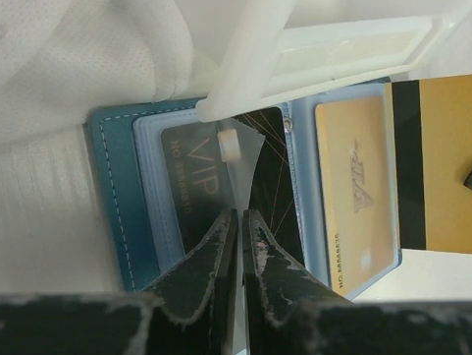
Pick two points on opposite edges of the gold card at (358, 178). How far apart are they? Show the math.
Real span ≈ 8.5 cm
Opposite edges: (352, 100), (368, 281)
Apparent span = √((368 − 352)² + (281 − 100)²) = 182 px
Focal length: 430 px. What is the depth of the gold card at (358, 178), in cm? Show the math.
Depth = focal length × real span / apparent span = 430 × 8.5 / 182 = 20.1 cm
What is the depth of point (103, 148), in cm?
12.8
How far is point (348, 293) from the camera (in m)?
0.19
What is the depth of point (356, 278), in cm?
19.5
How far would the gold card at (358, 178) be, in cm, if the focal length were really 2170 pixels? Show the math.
Depth = focal length × real span / apparent span = 2170 × 8.5 / 182 = 101.3 cm
